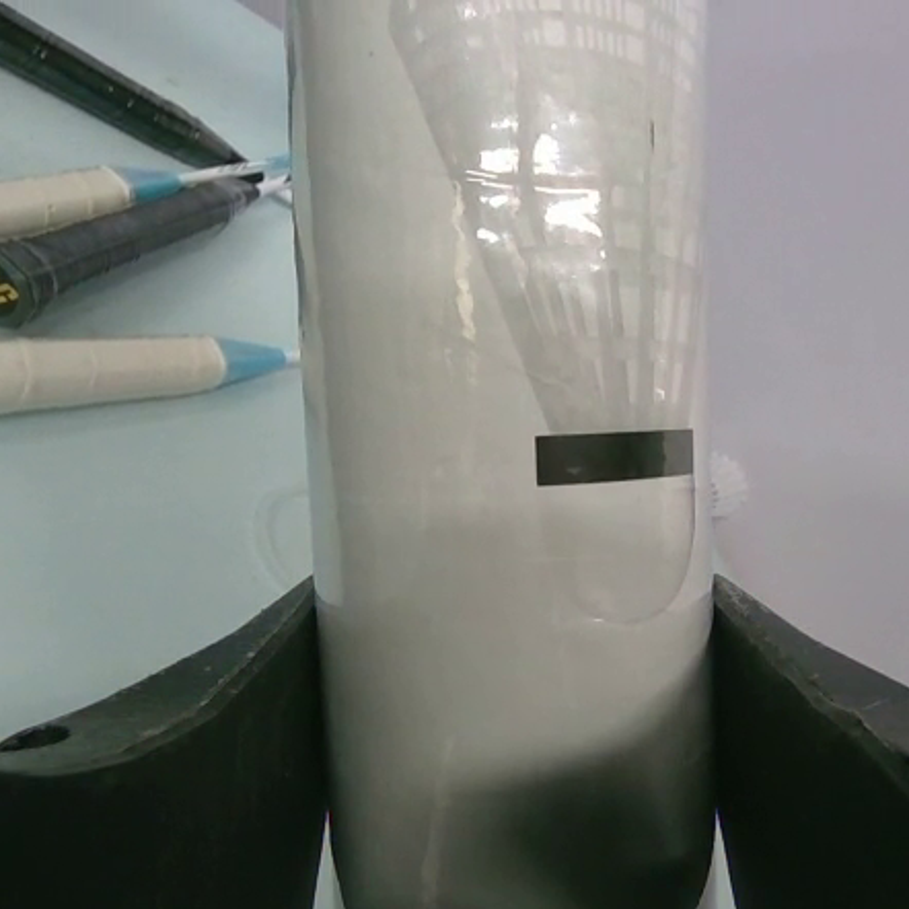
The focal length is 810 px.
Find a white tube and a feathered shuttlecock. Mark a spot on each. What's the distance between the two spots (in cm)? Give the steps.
White tube: at (498, 216), depth ≈ 9.7 cm
Feathered shuttlecock: at (562, 103), depth ≈ 9.7 cm
Offset in the image plane ≈ 1.6 cm
Depth offset = 9.7 - 9.7 = 0.0 cm
Total distance = √(offset in the image plane² + depth offset²) = √(1.6² + 0.0²) = 1.6 cm
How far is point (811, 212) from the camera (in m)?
0.718
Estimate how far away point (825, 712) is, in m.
0.083
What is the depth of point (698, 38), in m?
0.110
